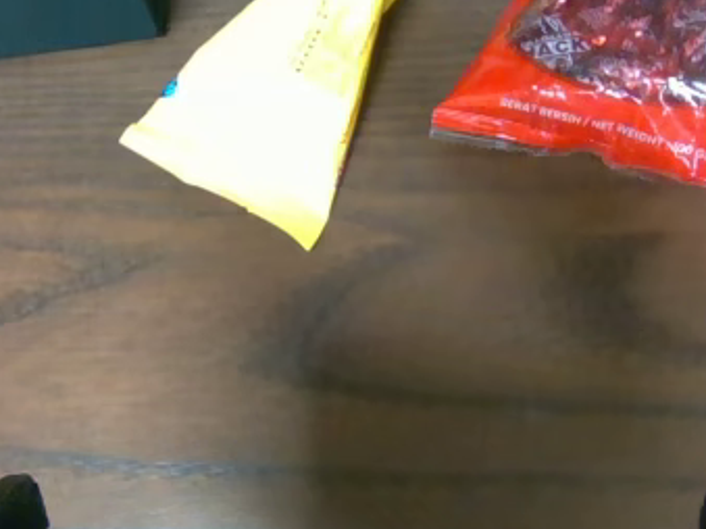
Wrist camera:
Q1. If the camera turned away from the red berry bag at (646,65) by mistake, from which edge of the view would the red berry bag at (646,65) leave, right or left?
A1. right

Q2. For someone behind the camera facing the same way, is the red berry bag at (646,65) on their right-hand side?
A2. yes

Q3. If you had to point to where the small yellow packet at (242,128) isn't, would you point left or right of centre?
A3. right

